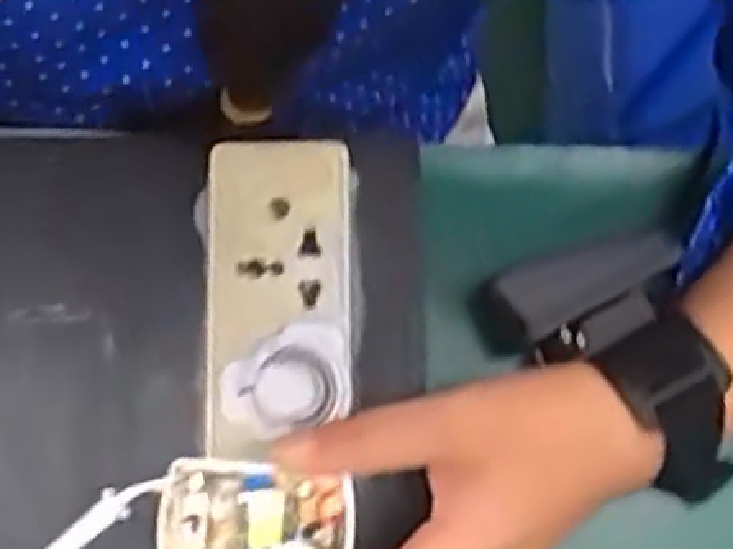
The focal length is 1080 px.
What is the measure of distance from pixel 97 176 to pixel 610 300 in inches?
7.96

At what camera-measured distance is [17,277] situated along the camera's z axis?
1.367 feet

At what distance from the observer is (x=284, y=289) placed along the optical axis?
1.279 feet

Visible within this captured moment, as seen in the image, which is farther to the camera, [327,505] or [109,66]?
[109,66]

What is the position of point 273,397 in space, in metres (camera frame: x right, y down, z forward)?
(-0.033, 0.043, 0.374)

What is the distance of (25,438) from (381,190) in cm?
16.6

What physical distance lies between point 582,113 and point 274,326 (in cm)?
66.9

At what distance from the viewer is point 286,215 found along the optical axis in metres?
0.396

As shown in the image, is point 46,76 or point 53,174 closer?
point 46,76

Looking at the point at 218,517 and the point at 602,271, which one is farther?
the point at 602,271

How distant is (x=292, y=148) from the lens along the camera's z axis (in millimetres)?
397

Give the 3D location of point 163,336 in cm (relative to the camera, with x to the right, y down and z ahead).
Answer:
(-7.9, 2.4, 41.5)

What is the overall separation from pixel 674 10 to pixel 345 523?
66.0 centimetres

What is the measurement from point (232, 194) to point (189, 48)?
57 millimetres

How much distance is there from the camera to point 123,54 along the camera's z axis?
1.221ft

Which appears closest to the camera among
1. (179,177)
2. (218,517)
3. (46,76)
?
(218,517)

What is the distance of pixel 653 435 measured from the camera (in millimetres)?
354

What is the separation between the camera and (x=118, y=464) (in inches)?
15.70

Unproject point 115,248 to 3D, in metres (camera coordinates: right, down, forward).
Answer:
(-0.099, -0.010, 0.420)

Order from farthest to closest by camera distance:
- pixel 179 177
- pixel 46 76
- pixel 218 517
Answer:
1. pixel 179 177
2. pixel 46 76
3. pixel 218 517

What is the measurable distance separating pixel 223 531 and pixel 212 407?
52 mm

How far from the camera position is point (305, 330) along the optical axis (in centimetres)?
37.9

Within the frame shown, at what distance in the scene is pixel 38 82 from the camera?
1.243ft
